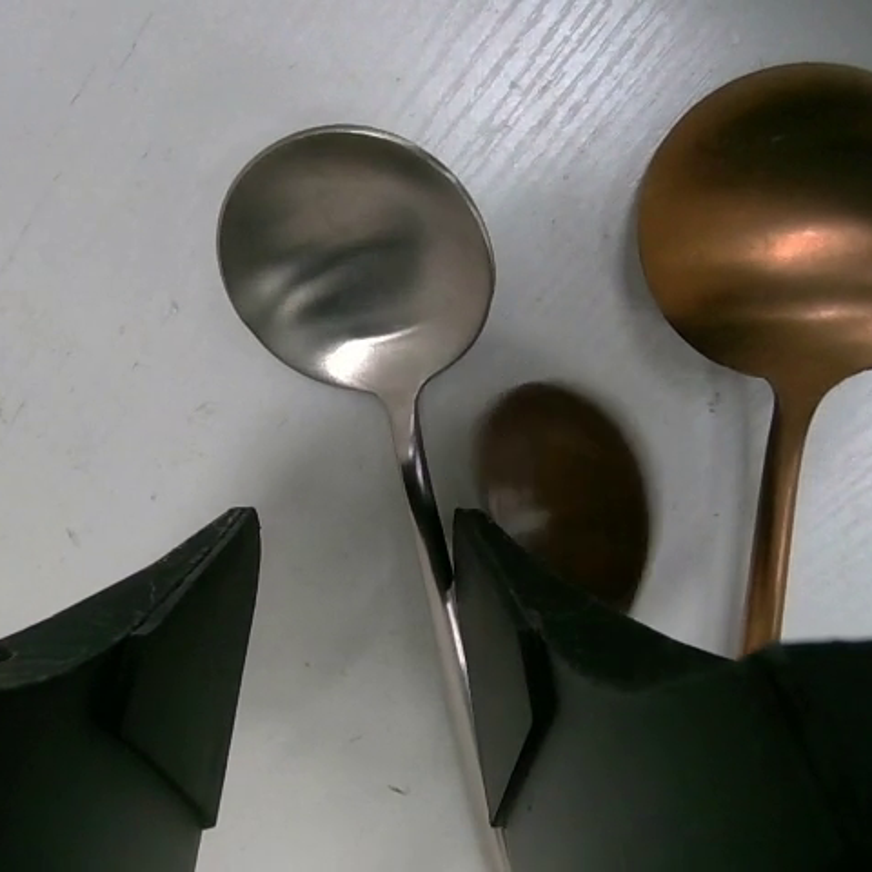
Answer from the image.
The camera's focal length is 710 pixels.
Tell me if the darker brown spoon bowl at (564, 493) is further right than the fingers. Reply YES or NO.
YES
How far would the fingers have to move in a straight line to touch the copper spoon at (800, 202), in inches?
3.9 inches in a straight line.
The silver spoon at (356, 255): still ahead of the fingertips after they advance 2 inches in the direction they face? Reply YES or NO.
NO
